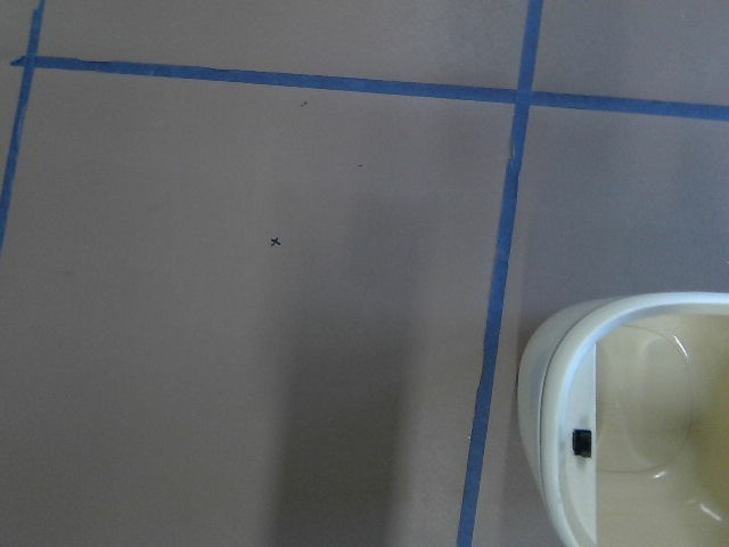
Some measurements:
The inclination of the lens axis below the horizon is 80 deg.
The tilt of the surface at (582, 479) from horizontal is 12 deg.
